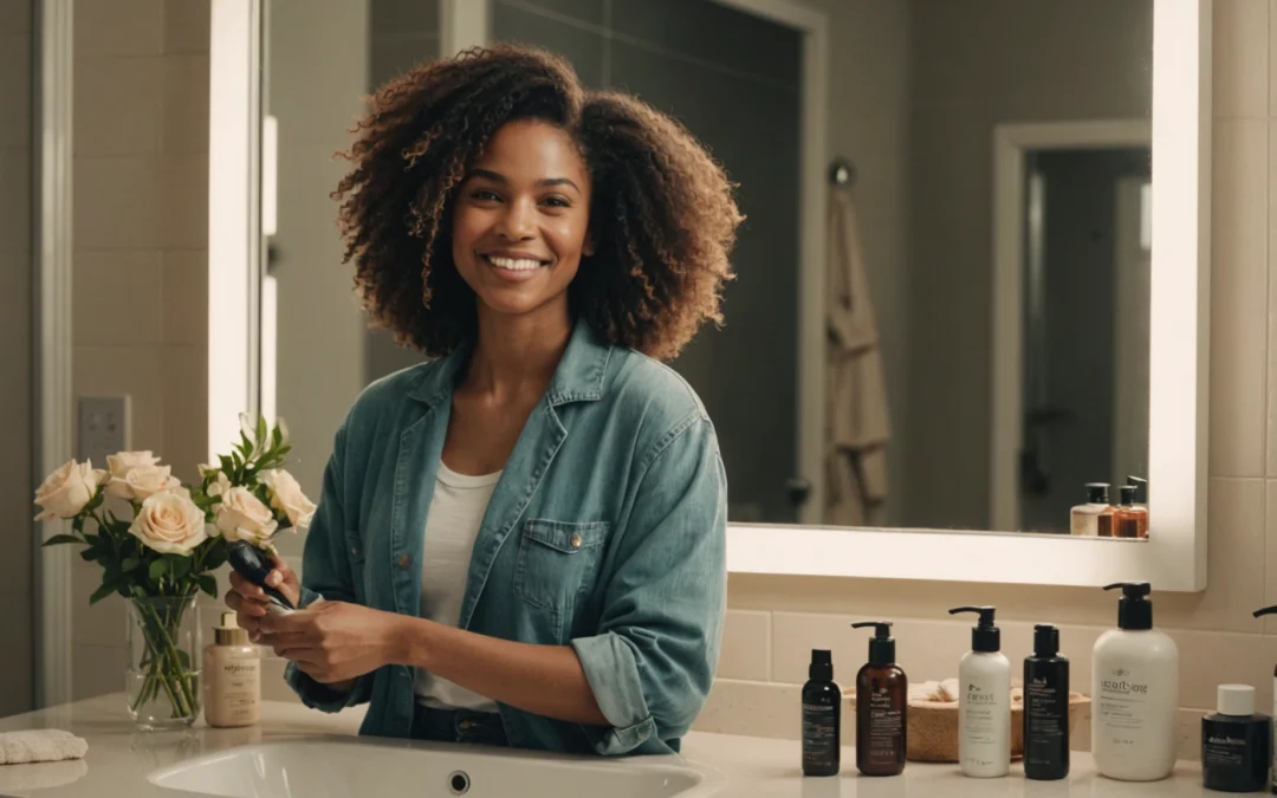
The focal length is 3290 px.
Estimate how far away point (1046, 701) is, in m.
3.47
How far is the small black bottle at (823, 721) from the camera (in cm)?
349.0
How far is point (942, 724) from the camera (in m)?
3.56
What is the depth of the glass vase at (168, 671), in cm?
376.1
